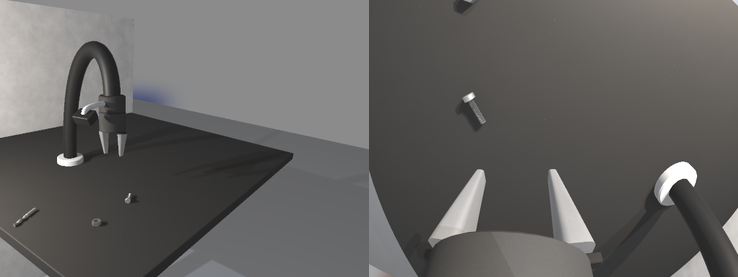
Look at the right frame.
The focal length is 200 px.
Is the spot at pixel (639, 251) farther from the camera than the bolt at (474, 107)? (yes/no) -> Yes.
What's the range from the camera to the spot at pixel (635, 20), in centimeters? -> Roughly 20.0 cm.
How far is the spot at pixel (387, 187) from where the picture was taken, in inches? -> Roughly 11.4 in.
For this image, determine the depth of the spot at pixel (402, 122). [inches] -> Roughly 9.2 in.
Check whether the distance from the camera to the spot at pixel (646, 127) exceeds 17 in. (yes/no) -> No.
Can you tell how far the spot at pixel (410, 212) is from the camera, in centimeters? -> Roughly 32.2 cm.
